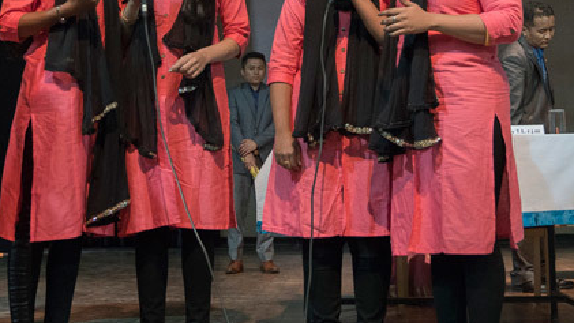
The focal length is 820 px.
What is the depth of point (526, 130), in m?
3.12
